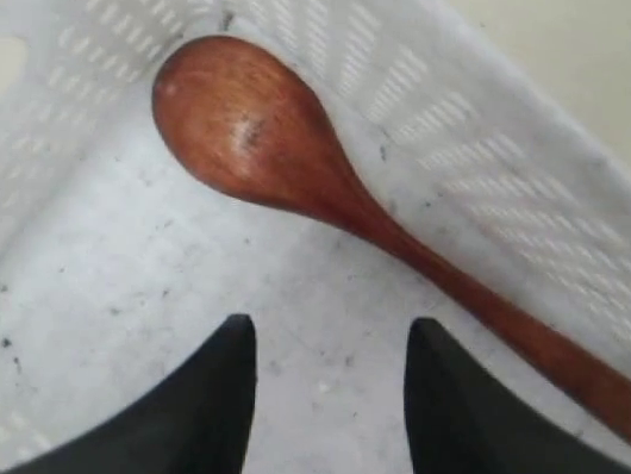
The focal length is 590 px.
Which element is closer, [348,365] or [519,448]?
[519,448]

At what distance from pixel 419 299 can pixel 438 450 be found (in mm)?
84

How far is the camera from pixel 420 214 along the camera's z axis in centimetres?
17.1

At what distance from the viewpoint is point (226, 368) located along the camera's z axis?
93mm

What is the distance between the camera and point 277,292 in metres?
0.177

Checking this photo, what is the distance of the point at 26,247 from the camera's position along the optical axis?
17.7 cm

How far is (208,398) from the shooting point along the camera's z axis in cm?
8.3

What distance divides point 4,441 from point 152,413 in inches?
5.05

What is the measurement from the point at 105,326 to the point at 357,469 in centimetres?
8.7

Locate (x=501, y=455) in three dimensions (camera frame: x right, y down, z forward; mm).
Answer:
(22, 26, 70)

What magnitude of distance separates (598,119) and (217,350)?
0.130 metres

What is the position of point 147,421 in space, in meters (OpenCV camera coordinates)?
(-0.022, 0.023, 0.077)

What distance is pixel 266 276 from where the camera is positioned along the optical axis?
6.96 inches

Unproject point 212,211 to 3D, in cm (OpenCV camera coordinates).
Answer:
(-3.1, -0.8, 17.6)

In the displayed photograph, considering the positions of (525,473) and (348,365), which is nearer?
(525,473)

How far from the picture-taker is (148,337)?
7.03 inches

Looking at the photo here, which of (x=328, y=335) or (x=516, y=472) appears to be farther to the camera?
(x=328, y=335)

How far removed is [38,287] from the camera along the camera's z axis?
0.178 meters

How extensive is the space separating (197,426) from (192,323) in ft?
0.347

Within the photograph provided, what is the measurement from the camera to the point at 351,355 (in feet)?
0.583

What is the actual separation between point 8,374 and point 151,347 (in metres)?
0.043
